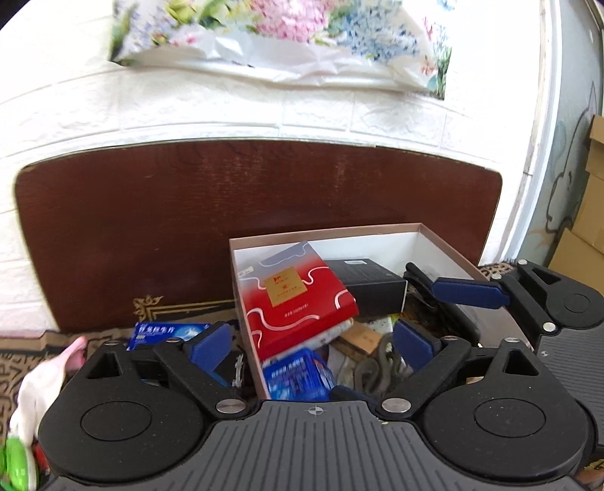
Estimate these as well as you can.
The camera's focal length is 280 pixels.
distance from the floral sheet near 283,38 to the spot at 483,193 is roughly 474 mm
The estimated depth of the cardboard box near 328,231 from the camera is 387 mm.
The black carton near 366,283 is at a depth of 312 mm.
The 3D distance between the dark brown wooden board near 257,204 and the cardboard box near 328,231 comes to 105 mm.
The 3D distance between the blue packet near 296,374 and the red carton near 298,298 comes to 75 mm.
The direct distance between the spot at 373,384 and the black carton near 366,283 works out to 117 mm.
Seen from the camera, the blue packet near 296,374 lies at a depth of 228 mm.
